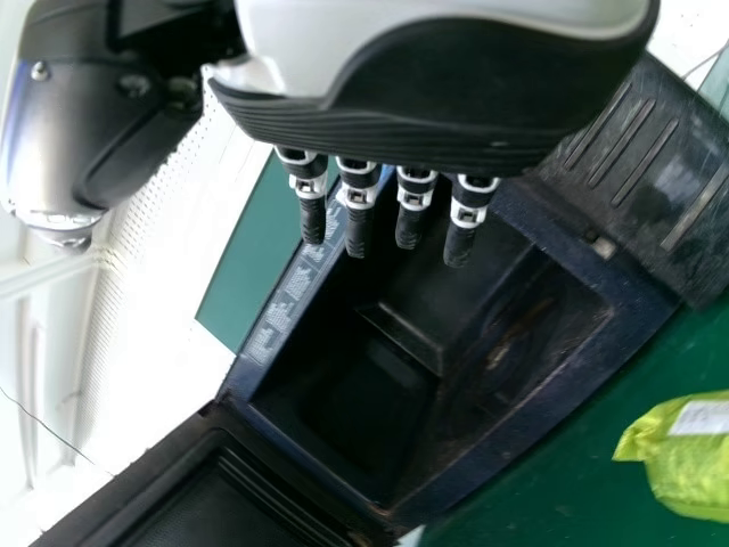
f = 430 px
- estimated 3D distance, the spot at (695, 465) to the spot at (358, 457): 33.2 cm
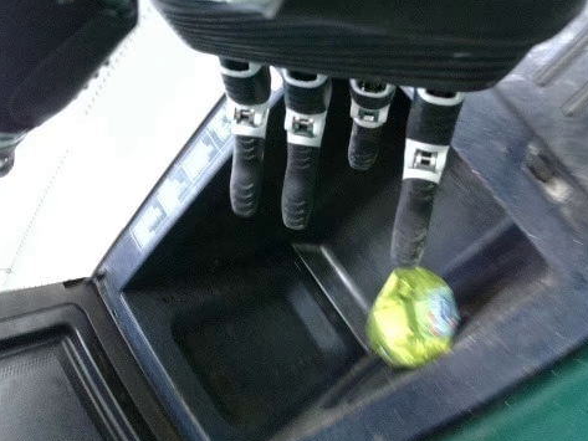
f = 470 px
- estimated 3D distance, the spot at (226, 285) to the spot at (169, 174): 16.7 cm
